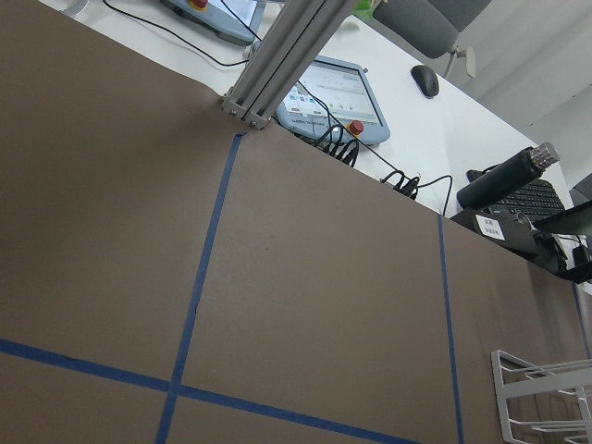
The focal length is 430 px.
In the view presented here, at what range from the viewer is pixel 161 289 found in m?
0.445

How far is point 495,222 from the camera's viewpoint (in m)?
0.957

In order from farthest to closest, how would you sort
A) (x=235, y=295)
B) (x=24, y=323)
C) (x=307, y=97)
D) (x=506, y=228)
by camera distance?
(x=506, y=228) > (x=307, y=97) > (x=235, y=295) > (x=24, y=323)

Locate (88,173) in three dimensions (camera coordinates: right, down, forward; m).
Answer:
(-0.222, -0.055, 0.459)

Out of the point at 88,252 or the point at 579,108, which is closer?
the point at 88,252

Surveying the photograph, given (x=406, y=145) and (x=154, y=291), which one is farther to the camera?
(x=406, y=145)

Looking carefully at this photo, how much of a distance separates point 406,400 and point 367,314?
11.6 cm

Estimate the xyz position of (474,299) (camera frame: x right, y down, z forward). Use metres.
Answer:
(0.299, 0.126, 0.725)

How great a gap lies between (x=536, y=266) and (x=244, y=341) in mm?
694

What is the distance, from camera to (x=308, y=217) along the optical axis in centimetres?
60.4

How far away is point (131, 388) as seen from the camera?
0.388 m

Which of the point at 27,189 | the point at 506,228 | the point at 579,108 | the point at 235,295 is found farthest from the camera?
the point at 579,108

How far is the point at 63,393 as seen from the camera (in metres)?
0.358

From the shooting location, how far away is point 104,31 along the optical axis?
697 mm

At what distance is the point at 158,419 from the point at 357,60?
0.967 meters

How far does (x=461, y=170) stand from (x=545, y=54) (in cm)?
153.3

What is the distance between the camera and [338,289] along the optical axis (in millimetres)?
573

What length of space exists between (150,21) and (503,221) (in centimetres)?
84.2

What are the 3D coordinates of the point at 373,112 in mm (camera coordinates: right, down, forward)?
(172, -251, 964)

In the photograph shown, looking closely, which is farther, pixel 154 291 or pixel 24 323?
pixel 154 291

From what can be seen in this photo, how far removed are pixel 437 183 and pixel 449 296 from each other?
1.367 feet

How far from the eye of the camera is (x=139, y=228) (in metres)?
0.461

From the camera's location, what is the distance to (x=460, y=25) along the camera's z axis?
6.474 ft
